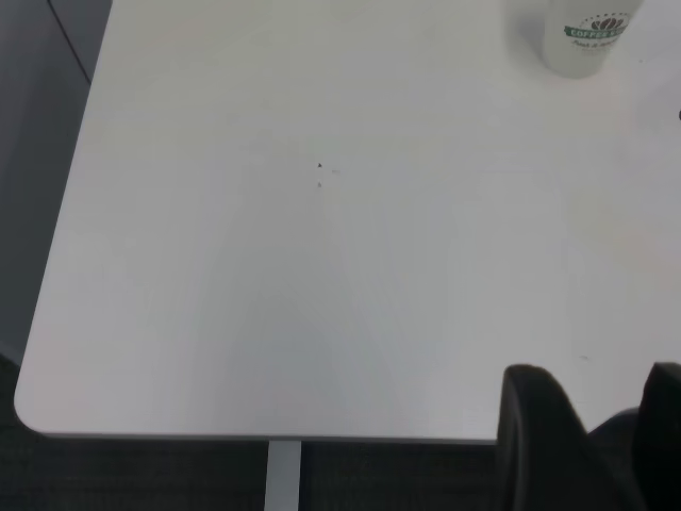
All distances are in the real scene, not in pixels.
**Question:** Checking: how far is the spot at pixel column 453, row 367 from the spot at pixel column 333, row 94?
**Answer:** Approx. 10.8 inches

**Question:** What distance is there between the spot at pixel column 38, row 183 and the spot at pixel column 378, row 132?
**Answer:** Approx. 22.8 inches

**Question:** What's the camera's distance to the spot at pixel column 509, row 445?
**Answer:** Approx. 4.6 inches

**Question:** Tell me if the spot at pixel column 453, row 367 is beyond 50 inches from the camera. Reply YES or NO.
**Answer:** NO

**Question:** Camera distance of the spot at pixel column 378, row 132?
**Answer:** Approx. 22.7 inches

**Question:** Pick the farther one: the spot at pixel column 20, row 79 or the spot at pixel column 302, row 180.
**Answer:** The spot at pixel column 20, row 79

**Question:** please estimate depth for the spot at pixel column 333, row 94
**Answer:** Approx. 23.5 inches

